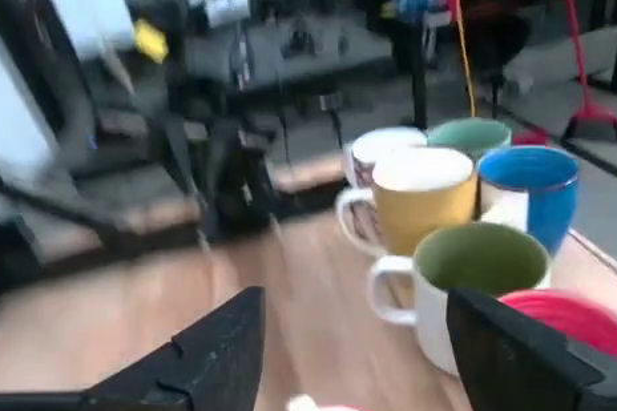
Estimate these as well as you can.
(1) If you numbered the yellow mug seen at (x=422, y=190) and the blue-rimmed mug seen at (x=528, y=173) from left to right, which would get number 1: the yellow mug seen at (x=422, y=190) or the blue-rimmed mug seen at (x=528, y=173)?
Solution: the yellow mug
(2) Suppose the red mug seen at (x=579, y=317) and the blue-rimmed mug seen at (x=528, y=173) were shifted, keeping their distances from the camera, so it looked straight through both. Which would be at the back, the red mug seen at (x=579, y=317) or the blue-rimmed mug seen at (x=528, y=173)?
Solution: the blue-rimmed mug
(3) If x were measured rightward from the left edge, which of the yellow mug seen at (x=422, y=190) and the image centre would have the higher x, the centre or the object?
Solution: the object
